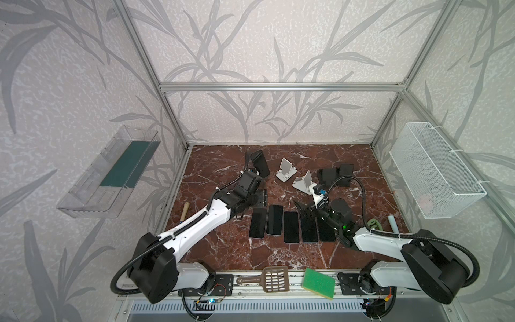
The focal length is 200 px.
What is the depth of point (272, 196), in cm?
101.6
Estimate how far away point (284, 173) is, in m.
1.058
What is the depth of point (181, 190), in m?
1.036
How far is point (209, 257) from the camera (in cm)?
82.9
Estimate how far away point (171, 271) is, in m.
0.420
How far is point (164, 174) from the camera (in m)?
1.068
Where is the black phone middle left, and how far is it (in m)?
(258, 220), 0.954 m
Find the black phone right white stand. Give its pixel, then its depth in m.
(326, 229), 0.733 m
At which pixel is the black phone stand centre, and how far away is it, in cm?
(326, 176), 100.5 cm
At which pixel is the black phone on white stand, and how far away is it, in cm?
(276, 209), 97.0 cm
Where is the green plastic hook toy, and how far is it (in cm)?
(373, 223), 91.0 cm
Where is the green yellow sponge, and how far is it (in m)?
(321, 284), 0.740 m
